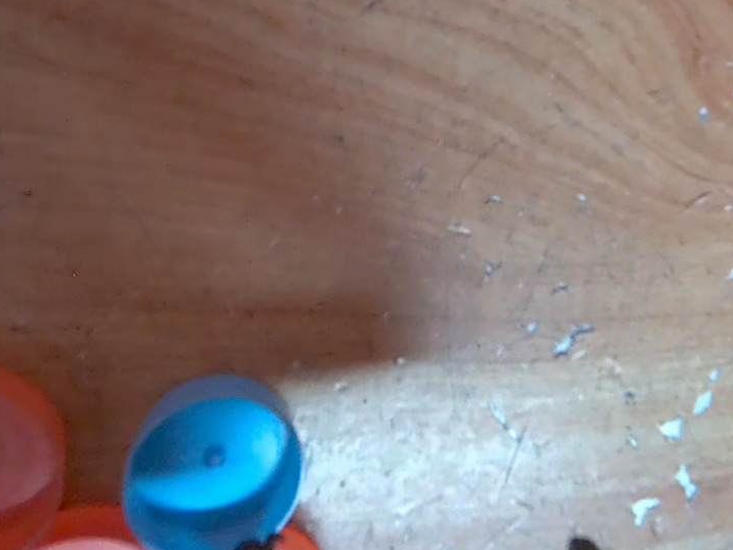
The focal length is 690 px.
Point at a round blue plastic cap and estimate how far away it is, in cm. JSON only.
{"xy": [218, 453], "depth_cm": 10.6}
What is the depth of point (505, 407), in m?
0.13
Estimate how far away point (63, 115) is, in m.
0.10
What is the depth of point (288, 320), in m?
0.11
